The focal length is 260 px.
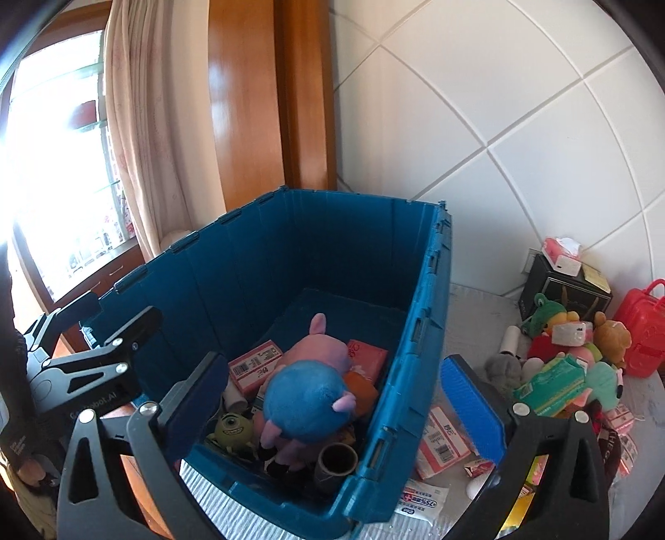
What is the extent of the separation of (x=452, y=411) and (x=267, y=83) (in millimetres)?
919

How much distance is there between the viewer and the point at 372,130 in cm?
64.8

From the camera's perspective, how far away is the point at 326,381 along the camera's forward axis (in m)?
0.253

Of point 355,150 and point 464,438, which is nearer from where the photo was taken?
point 464,438

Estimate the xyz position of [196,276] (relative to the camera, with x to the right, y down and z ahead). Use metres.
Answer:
(-0.240, -0.009, 0.408)

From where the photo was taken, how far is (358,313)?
2.173ft

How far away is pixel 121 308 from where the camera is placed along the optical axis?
0.277 m

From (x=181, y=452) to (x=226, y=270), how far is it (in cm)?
44.6

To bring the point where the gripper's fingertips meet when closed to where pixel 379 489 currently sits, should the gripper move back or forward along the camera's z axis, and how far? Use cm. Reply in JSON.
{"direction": "back", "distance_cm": 2.3}

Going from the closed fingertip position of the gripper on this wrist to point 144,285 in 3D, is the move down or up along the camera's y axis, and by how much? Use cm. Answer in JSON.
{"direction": "up", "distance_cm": 3.1}

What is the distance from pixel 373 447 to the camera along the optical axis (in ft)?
0.409

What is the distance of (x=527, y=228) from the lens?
0.566m

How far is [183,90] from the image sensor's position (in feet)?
2.830

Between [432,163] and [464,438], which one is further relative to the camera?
[432,163]

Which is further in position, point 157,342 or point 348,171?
point 348,171

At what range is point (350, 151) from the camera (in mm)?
715

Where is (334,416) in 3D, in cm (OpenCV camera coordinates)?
(0.2, 13.9, 23.6)

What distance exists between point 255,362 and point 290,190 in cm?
42.7

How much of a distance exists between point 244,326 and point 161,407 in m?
0.500

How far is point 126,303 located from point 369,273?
543 millimetres

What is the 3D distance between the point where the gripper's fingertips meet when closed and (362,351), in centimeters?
38.5

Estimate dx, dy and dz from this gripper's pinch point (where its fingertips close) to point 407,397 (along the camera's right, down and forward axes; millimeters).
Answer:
(49, 41, 24)

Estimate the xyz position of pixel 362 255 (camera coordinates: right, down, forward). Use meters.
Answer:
(0.074, -0.065, 0.633)

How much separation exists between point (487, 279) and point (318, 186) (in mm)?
604

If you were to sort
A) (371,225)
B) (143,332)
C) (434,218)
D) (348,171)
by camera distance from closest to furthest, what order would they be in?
1. (143,332)
2. (434,218)
3. (371,225)
4. (348,171)

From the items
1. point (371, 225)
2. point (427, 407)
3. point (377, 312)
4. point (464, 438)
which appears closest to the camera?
point (427, 407)

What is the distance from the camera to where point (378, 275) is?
64.3cm
